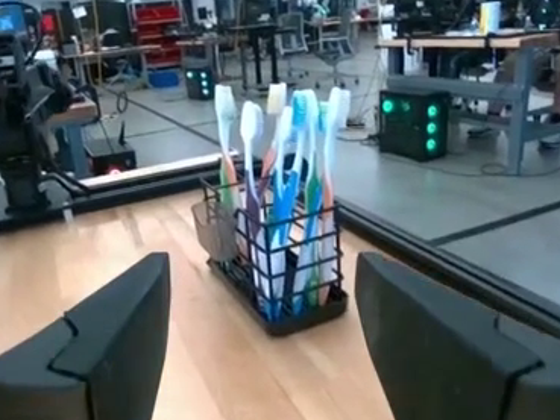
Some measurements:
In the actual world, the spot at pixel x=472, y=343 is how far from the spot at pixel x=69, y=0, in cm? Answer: 595.8
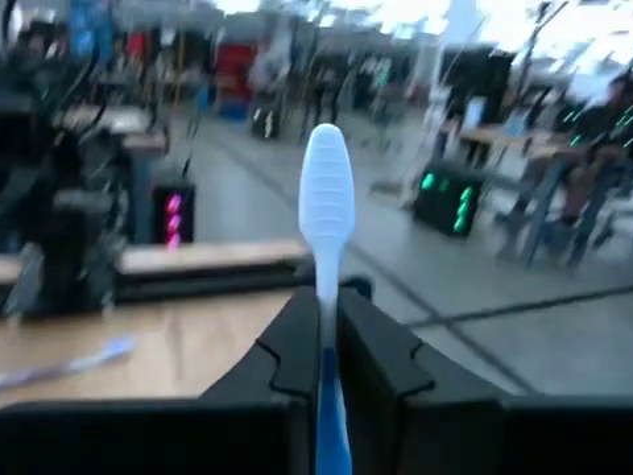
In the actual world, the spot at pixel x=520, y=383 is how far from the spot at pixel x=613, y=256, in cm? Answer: 222.2
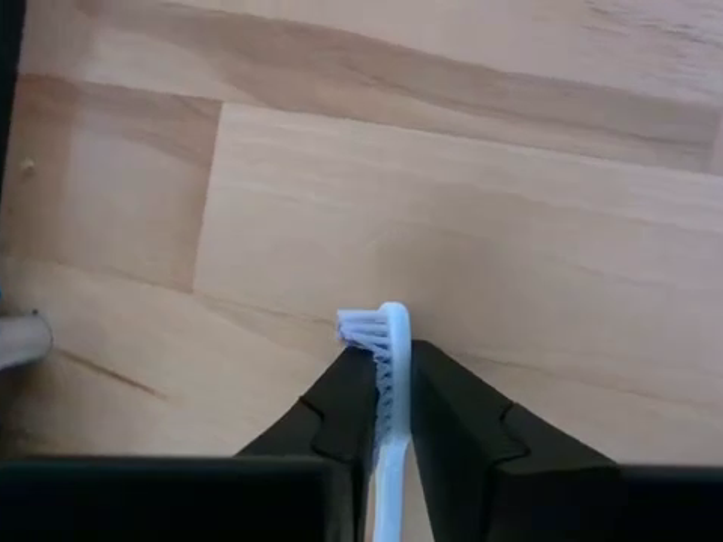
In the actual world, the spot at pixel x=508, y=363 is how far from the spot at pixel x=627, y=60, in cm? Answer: 6.4
